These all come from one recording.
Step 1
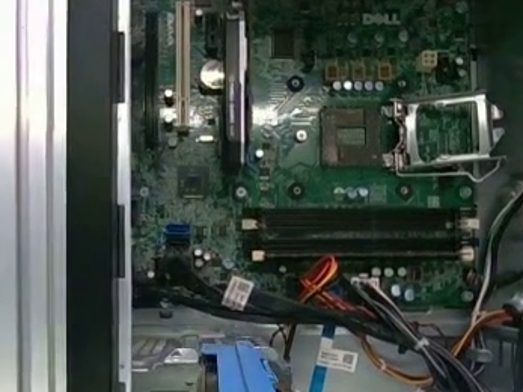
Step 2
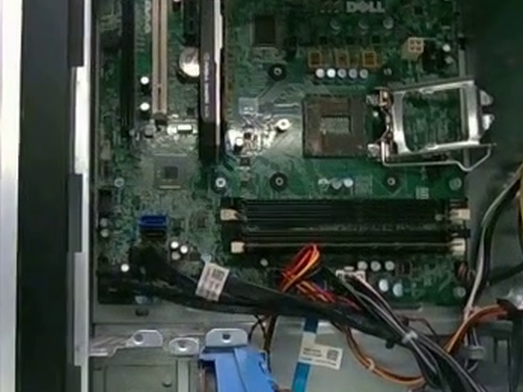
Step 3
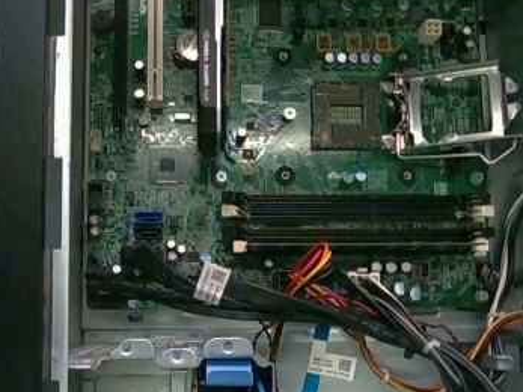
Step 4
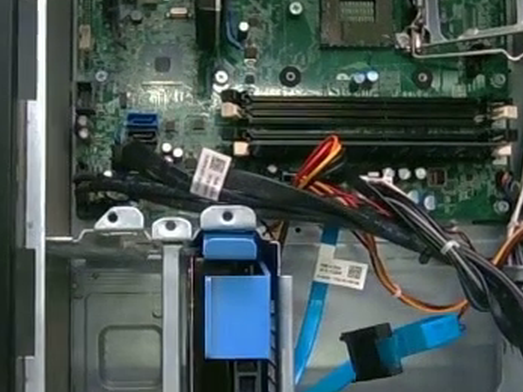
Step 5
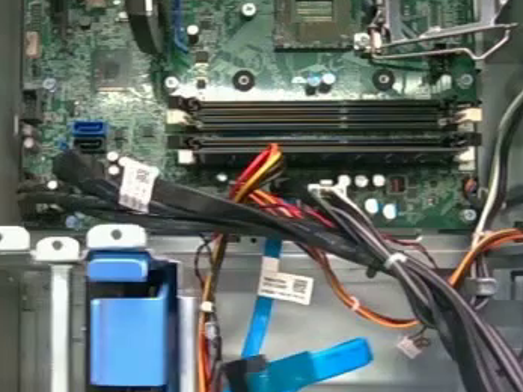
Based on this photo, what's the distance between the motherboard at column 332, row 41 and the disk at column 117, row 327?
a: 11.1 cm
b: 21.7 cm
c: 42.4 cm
b
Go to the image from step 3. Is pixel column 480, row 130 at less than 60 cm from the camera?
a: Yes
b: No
a
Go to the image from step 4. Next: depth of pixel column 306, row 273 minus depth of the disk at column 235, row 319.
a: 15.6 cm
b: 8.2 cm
a
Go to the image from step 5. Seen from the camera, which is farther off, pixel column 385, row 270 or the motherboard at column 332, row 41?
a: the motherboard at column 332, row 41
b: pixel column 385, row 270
a
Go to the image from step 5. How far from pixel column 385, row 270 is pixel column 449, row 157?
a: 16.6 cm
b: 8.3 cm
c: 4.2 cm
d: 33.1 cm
b
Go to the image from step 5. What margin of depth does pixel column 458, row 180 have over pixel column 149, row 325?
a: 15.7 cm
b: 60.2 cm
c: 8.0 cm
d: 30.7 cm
a
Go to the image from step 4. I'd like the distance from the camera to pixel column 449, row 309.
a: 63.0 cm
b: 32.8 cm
b
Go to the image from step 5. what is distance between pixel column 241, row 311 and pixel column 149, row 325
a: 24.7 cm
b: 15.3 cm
b
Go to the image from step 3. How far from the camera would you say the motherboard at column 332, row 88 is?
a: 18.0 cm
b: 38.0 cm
b
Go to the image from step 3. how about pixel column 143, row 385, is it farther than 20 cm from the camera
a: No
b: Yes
b
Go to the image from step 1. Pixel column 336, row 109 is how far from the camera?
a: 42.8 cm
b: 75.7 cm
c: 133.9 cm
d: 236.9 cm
a
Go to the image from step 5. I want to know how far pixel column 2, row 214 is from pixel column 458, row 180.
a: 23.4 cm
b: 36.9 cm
a
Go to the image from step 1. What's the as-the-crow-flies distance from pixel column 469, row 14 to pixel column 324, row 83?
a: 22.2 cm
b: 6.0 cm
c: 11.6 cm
c
